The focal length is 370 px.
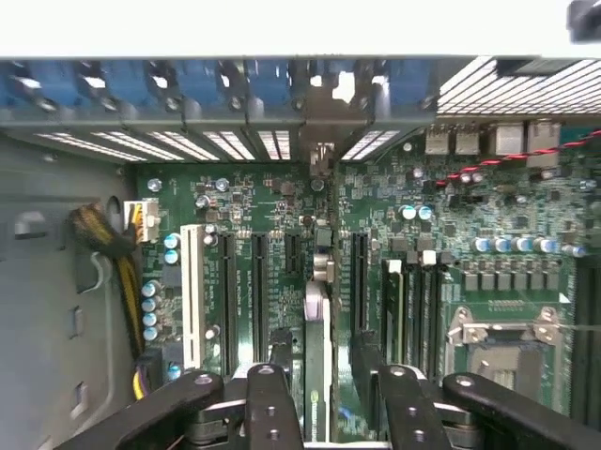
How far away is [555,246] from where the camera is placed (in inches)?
9.11

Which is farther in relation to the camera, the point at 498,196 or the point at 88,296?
the point at 498,196

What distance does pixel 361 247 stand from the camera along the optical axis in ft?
0.743

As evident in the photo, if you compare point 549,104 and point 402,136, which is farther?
point 549,104

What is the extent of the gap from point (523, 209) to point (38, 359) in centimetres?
26.9

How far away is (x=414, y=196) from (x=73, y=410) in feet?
0.705

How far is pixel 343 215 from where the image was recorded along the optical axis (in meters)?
0.230

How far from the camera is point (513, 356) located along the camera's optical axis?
235mm

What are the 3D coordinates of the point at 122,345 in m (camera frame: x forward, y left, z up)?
(0.219, 0.106, -0.069)

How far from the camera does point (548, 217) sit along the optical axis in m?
0.231

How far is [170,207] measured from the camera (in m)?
0.227

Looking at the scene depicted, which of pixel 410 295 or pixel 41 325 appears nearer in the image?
pixel 41 325

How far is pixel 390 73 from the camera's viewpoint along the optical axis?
10.6 centimetres

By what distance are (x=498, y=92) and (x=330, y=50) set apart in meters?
0.103

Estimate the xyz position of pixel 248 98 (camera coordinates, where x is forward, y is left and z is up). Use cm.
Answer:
(11.7, 1.6, 4.2)

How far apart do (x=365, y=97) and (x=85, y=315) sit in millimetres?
167

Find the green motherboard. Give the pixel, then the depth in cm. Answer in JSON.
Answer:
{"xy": [254, 196], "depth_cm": 22.8}

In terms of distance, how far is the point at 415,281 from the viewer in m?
0.230

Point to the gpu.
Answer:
(319, 318)
